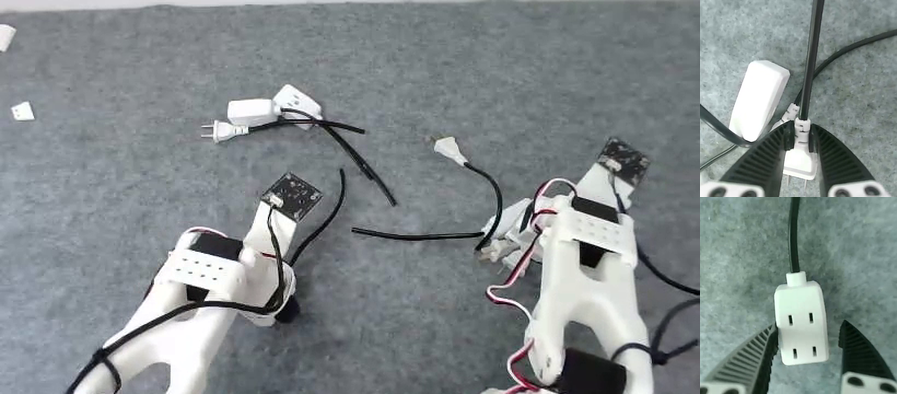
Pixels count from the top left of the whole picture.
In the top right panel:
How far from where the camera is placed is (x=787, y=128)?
0.116m

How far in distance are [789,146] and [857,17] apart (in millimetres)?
93

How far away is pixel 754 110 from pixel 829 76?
0.185ft

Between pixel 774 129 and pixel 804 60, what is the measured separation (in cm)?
5.2

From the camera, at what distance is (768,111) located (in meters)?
0.116

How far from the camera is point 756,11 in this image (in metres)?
0.130

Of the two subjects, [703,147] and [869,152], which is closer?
[869,152]

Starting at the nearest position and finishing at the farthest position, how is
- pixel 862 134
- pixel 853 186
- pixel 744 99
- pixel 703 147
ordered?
pixel 853 186, pixel 744 99, pixel 862 134, pixel 703 147

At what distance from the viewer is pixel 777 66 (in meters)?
0.122

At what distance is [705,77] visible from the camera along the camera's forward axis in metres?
0.147

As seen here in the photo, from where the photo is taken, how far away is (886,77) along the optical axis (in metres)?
0.125

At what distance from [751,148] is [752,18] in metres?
0.088

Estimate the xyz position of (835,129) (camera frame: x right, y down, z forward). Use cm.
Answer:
(2.8, 2.3, 13.8)

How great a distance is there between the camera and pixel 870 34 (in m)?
0.120

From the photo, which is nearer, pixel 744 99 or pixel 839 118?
pixel 744 99

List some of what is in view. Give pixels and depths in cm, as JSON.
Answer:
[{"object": "white plug", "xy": [798, 162], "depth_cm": 12.6}]

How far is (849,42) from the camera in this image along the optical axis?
4.84 inches

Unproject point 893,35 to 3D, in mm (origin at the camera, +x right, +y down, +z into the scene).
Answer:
(62, -41, 118)
